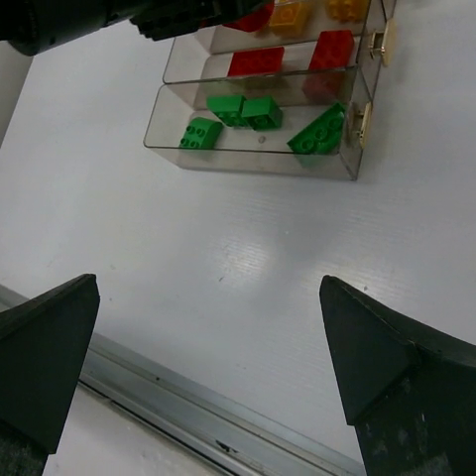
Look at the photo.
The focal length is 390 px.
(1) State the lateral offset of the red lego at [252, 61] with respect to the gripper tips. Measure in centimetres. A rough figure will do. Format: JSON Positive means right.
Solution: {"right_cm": 4}
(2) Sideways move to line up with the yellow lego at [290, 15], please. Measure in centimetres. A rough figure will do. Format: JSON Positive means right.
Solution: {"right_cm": 8}
